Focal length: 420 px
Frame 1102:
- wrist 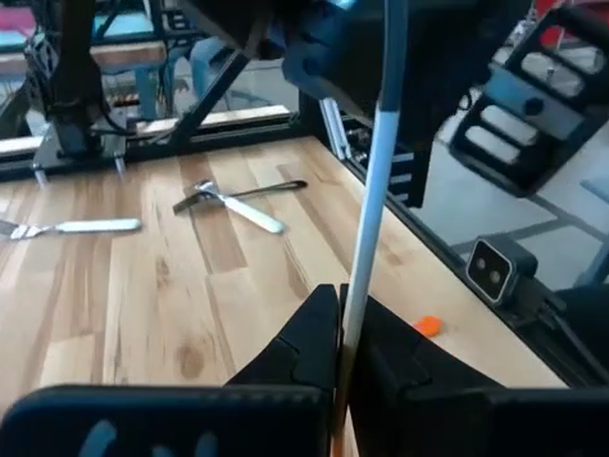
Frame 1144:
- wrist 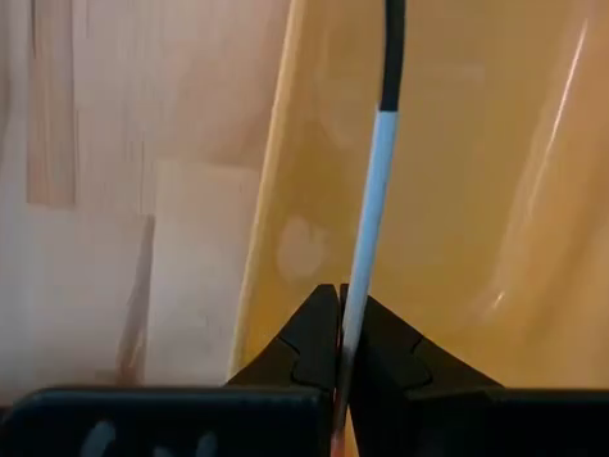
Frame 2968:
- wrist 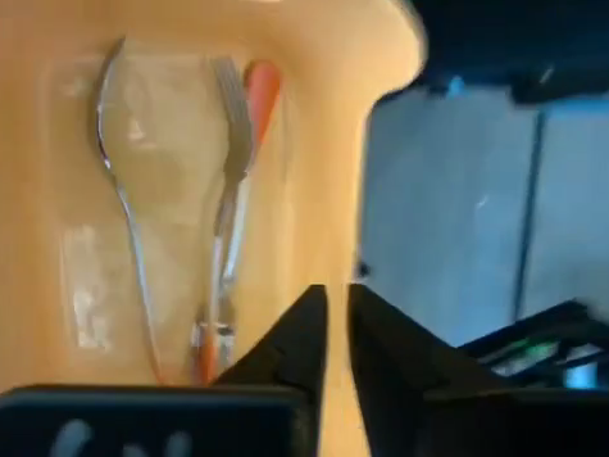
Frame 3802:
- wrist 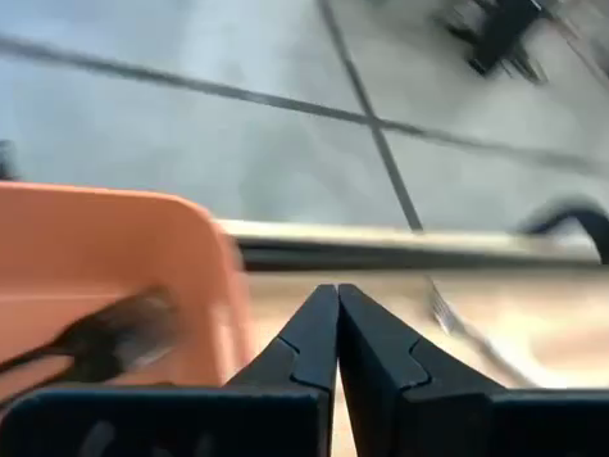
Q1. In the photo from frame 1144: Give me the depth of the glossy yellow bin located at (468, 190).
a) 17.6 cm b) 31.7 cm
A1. a

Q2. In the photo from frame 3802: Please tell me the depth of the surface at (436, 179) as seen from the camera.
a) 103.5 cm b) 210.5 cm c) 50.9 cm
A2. b

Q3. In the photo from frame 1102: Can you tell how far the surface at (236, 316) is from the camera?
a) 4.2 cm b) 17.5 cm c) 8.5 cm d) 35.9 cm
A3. d

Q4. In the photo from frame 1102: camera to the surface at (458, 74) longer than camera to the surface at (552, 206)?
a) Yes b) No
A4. b

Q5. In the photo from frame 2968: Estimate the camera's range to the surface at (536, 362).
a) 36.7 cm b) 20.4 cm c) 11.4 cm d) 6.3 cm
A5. a

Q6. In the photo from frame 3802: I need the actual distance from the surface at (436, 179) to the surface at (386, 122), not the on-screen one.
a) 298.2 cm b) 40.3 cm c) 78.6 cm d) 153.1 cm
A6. b

